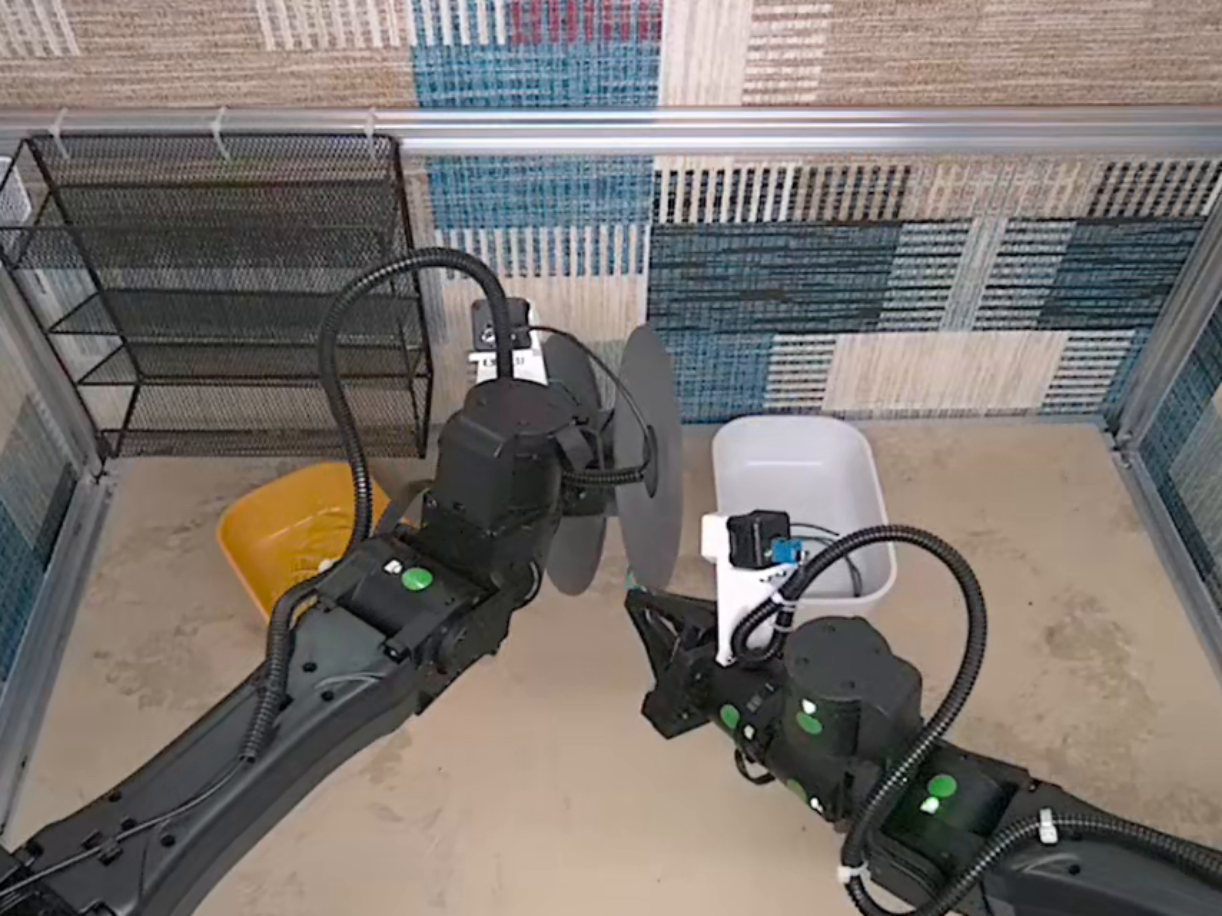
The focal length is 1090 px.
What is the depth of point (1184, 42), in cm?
94.7
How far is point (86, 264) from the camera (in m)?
1.054
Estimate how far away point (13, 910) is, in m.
0.474
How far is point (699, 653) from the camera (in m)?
0.650
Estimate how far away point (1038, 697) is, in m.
1.016
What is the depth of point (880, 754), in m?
0.568
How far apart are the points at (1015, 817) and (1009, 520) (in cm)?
66.6
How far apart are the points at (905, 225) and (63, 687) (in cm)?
94.1
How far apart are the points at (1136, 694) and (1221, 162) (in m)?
0.519
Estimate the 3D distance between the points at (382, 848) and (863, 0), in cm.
82.6
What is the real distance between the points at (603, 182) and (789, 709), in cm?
63.7
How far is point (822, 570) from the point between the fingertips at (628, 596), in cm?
15.5
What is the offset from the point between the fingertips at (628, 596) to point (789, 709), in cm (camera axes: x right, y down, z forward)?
7.8, 5.3, -15.9
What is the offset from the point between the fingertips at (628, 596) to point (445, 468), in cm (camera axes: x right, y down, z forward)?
-10.4, -7.6, -18.7
